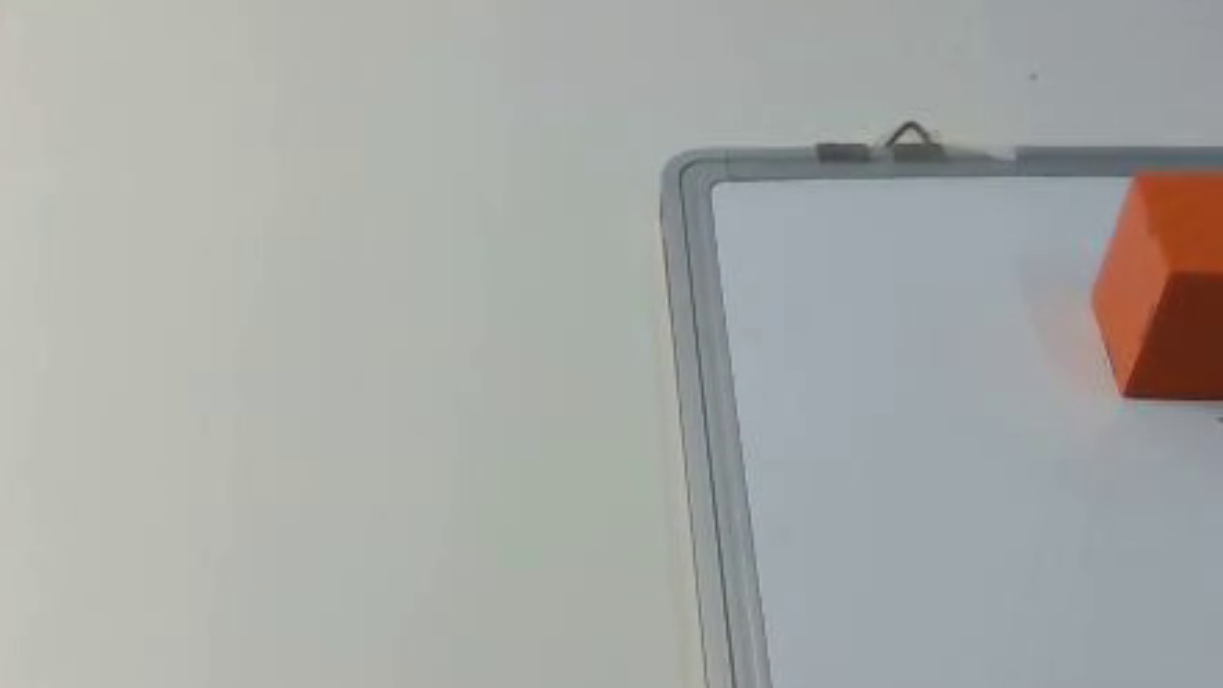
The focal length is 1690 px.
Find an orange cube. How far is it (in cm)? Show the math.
Pixel: (1196, 269)
Edge pixels: (1192, 172), (1192, 399)
Size in pixels = 399 - 172 = 227 px
Real size ≈ 6.9 cm
Distance = focal length * real size / size in pixels = 1690 * 6.9 / 227 = 51.4 cm
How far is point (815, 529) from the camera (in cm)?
50.2
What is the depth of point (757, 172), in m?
0.617
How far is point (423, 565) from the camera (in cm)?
50.2
